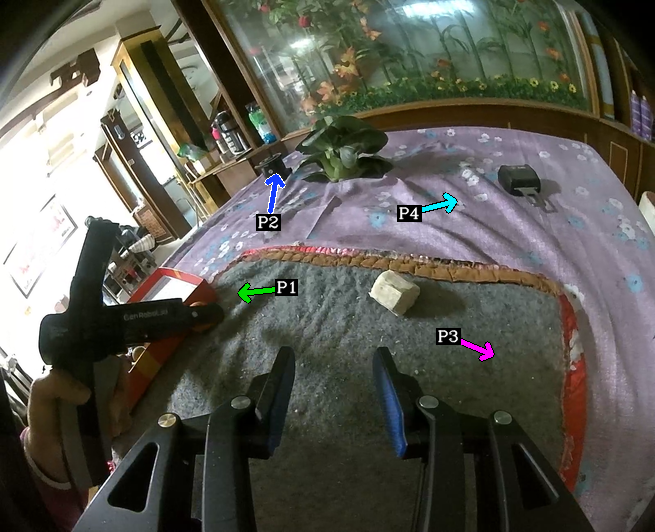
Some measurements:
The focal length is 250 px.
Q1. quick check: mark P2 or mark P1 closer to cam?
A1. Mark P1

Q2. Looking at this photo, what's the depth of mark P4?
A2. 25.9 centimetres

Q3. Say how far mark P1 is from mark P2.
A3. 37.8 centimetres

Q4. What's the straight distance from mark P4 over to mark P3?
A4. 19.8 centimetres

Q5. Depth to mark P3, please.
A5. 13.4 centimetres

